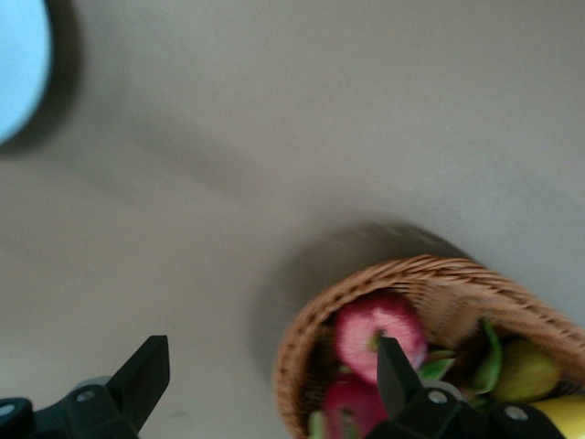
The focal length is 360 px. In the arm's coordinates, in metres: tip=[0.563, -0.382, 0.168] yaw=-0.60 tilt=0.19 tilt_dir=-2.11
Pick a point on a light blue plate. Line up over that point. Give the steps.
Light blue plate: pixel (25, 29)
Where the gripper would land: (282, 238)
Gap right in the image ≈ -0.194 m
Gap up in the image ≈ 0.177 m
Image right, in the arm's axes = (cos(yaw), sin(yaw)) = (cos(-0.60), sin(-0.60)) = (0.825, -0.565)
Image up, in the arm's axes = (-sin(yaw), cos(yaw)) = (0.565, 0.825)
Move = gap right * image right + gap up * image up = -0.194 * (0.825, -0.565) + 0.177 * (0.565, 0.825) = (-0.060, 0.256) m
Goal = tip + move = (0.563, -0.382) + (-0.060, 0.256) = (0.503, -0.126) m
Distance to move = sqrt((-0.060)^2 + 0.256^2) = 0.263 m
Lined up to begin with (within 0.02 m)? 0.263 >= 0.02, so no
